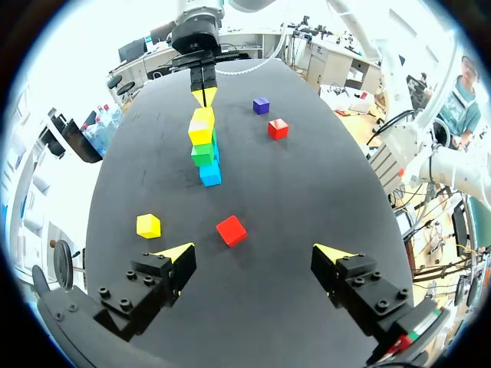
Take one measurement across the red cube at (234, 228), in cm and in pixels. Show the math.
Actual size: about 3.2 cm
Opposite edges: (222, 237), (242, 224)
Size in pixels = sqrt((242 - 222)^2 + (237 - 224)^2) = 24 px
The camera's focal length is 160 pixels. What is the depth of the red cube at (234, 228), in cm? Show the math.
Distance = focal length * actual size / size in pixels = 160 * 3.2 / 24 = 21.3 cm
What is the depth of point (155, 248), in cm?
21.3
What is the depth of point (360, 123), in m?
1.591
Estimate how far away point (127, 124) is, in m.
0.380
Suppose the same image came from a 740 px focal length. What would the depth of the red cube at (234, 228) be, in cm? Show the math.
Distance = focal length * actual size / size in pixels = 740 * 3.2 / 24 = 98.7 cm
